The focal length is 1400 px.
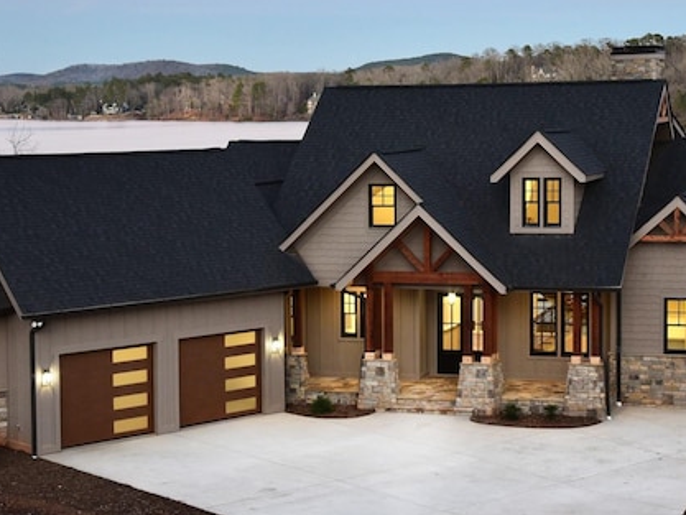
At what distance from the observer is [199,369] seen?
85.0 feet

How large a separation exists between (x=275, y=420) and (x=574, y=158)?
25.0ft

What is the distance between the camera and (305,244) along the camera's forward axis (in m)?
28.3

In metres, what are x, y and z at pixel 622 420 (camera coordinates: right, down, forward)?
(5.19, 3.02, 25.77)

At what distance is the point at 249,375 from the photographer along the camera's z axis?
88.0 ft

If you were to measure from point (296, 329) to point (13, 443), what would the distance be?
6.55 metres

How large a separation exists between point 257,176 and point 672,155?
9070mm

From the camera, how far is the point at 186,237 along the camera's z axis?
26.7 metres

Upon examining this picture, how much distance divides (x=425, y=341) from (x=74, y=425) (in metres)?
7.65

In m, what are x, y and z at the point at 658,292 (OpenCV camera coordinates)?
(6.07, 0.66, 26.74)

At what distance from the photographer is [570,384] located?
26068 millimetres

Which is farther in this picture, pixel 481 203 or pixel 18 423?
pixel 481 203

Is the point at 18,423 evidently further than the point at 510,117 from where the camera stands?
No

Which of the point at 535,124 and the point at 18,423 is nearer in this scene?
the point at 18,423

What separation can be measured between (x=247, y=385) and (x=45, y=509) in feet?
24.1

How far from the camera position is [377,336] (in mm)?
27308

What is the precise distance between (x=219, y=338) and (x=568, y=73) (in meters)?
44.1

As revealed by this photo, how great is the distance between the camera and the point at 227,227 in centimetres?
2774

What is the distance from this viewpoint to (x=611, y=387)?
26725 mm

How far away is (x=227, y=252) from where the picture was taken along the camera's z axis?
88.3 feet

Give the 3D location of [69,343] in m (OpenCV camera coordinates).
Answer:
(-4.64, 1.46, 23.94)
